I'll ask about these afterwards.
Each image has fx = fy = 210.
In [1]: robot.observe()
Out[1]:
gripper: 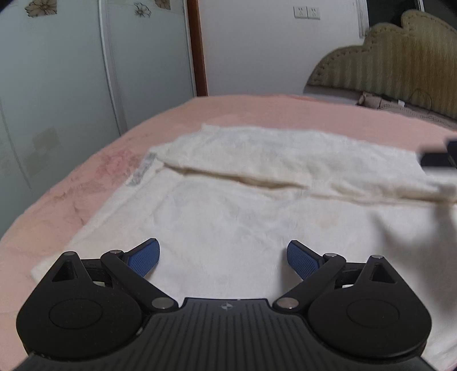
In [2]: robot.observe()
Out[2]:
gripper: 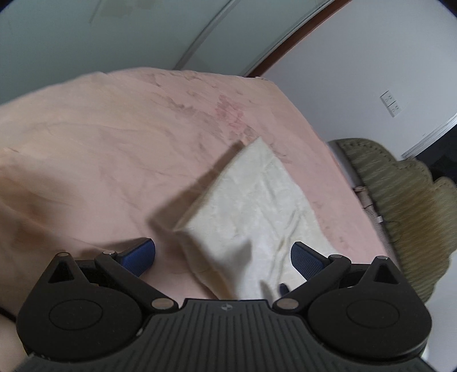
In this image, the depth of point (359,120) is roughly 1225 mm.
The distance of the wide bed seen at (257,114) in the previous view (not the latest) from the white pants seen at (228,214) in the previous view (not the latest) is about 392 mm.
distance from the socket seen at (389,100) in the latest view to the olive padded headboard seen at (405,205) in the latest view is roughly 803 mm
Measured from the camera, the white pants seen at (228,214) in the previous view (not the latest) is 187 mm away.
